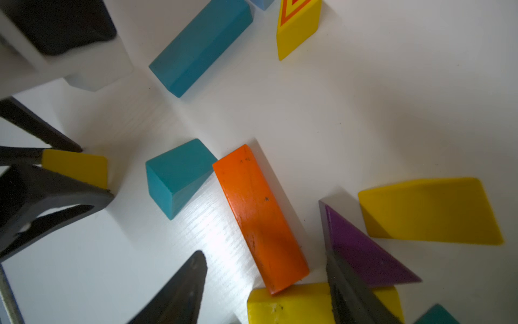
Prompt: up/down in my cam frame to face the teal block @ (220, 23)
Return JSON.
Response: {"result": "up"}

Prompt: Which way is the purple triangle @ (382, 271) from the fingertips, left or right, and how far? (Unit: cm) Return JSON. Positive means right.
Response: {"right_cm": 6.3}

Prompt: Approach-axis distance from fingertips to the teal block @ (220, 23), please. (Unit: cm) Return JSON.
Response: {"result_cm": 11.2}

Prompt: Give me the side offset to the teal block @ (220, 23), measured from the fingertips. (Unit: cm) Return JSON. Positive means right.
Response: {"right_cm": -3.5}

